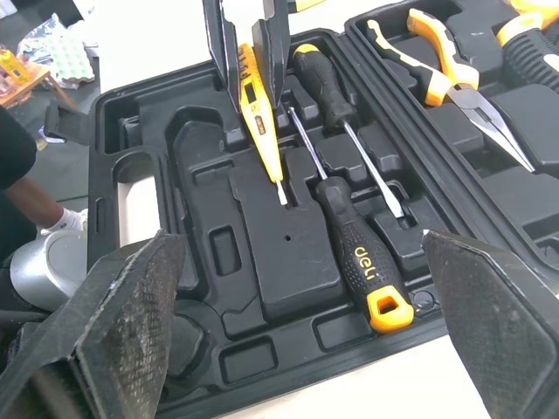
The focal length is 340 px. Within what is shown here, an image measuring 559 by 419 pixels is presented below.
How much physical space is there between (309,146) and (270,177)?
33mm

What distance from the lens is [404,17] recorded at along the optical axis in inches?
10.32

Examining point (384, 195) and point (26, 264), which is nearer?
point (384, 195)

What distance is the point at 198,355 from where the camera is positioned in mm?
157

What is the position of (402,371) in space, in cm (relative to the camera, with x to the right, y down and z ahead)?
(5.4, 7.2, 15.1)

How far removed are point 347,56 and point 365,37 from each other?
0.108 ft

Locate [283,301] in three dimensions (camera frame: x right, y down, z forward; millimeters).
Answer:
(2, 43, 161)

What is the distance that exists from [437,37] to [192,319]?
241mm

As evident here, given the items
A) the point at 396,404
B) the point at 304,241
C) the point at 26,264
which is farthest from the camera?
the point at 26,264

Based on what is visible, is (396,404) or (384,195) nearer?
(396,404)

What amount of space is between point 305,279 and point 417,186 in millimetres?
79

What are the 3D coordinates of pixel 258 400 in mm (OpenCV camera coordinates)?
(-8, 75, 133)

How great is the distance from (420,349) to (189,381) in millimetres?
106

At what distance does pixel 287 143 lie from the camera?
0.751ft

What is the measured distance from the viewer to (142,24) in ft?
1.180

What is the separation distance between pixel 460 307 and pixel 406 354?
8.7 cm

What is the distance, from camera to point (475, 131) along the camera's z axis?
191 millimetres

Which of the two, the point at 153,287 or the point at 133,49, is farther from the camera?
the point at 133,49

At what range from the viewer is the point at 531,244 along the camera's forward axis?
0.487ft

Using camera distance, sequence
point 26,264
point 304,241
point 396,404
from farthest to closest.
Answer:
1. point 26,264
2. point 304,241
3. point 396,404

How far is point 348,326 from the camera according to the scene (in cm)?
16.1

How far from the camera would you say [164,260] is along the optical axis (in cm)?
8.4

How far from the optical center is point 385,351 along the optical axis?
137mm
